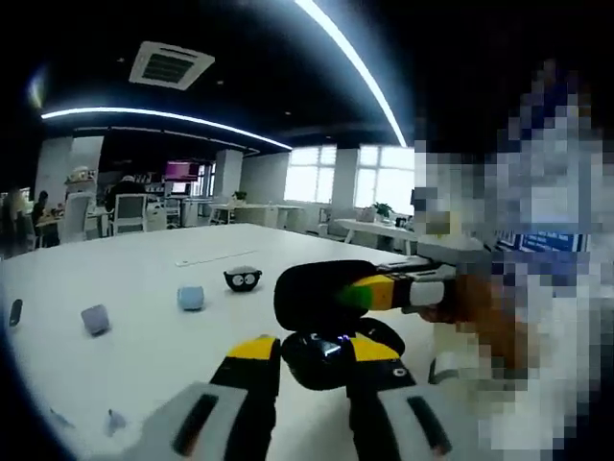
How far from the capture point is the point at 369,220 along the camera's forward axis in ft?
8.852

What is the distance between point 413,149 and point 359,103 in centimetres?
202.6

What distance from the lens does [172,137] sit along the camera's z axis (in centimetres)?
402.9

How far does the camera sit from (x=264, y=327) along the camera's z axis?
280 millimetres

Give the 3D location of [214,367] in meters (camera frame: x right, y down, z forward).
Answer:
(-0.112, 0.142, 0.182)

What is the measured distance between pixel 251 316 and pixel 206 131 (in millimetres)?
5516

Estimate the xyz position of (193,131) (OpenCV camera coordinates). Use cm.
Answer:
(-305.2, -290.9, 396.5)

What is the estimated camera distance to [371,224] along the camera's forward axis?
7.839 feet

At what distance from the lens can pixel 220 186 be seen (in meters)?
5.891

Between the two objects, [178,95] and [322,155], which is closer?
[178,95]

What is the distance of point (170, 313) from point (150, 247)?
1.587ft

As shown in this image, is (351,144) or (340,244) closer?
(340,244)

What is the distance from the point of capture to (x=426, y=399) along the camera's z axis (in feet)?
0.153

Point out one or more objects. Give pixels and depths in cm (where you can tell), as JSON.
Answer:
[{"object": "grey-lavender case", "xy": [95, 319]}, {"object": "black earbud case", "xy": [317, 360], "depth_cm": 9.6}, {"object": "white table", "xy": [144, 269], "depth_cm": 39.3}, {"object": "light blue case", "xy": [190, 298], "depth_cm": 28.5}]

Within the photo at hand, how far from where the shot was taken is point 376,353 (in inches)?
3.33

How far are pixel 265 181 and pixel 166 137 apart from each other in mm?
3468

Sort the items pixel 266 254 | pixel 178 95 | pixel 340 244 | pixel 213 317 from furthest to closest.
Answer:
1. pixel 178 95
2. pixel 340 244
3. pixel 266 254
4. pixel 213 317

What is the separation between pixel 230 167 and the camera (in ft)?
19.505
